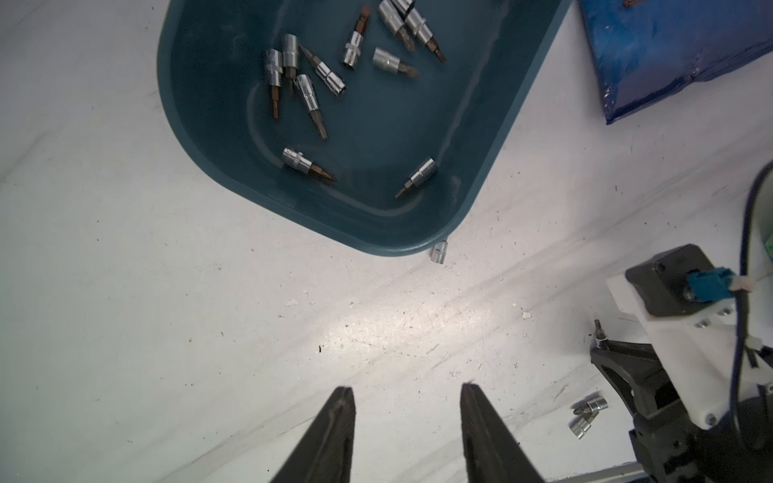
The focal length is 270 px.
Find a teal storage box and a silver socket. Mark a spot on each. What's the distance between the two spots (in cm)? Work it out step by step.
Teal storage box: at (395, 119), depth ≈ 19.6 cm
Silver socket: at (294, 158), depth ≈ 18.6 cm
Gap in the image plane ≈ 7.6 cm
Depth gap = 19.6 - 18.6 = 1.0 cm
Total distance = √(gap in the image plane² + depth gap²) = √(7.6² + 1.0²) = 7.7 cm
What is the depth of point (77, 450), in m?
0.217
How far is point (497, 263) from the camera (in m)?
0.231
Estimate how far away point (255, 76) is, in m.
0.177
